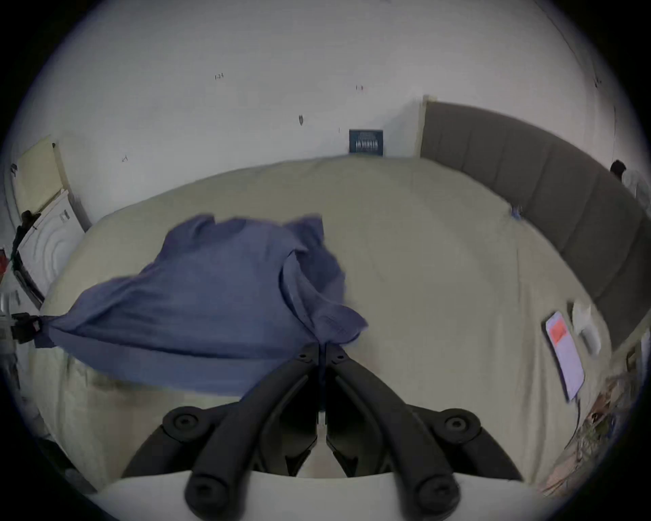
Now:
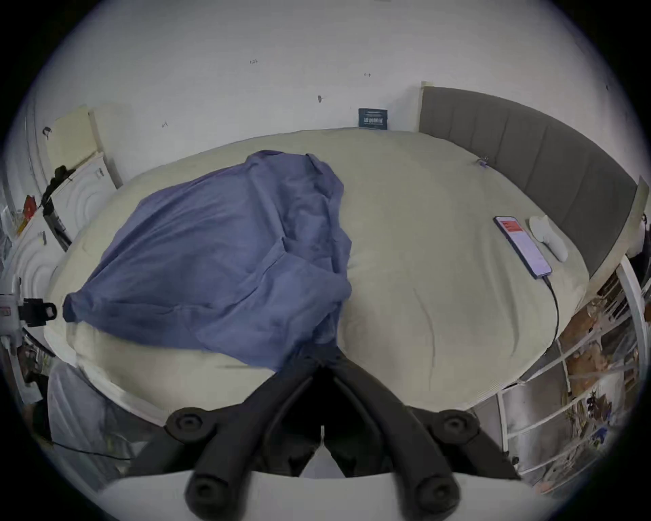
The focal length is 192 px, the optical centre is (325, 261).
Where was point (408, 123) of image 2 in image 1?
[407, 146]
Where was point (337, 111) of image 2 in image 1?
[323, 135]
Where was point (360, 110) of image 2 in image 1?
[351, 132]
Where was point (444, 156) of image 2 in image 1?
[473, 209]
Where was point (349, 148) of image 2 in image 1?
[346, 204]
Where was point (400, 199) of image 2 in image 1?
[445, 351]
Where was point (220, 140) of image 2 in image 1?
[186, 177]
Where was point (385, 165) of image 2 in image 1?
[408, 249]
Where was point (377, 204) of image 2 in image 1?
[410, 378]
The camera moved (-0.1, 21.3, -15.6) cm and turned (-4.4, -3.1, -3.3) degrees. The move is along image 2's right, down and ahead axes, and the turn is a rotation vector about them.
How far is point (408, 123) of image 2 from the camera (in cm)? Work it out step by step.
Match in image 1: (407, 146)
Lens distortion: too large to triangulate
Depth by eye ≈ 93.9 cm
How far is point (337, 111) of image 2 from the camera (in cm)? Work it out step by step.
Match in image 1: (323, 135)
Lens distortion: too large to triangulate
Depth by eye ≈ 88.5 cm
